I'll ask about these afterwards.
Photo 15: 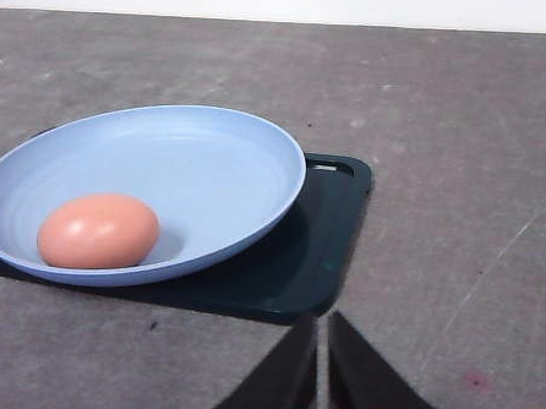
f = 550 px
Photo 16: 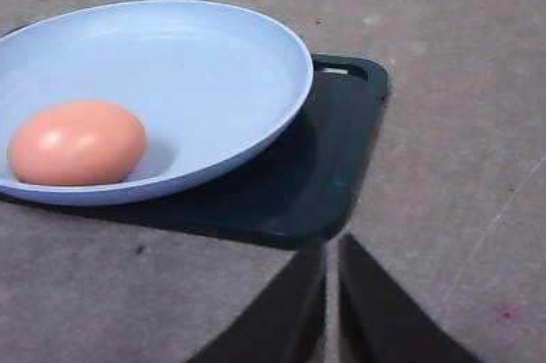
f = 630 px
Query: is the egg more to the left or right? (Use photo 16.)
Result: Left.
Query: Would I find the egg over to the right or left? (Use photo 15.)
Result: Left.
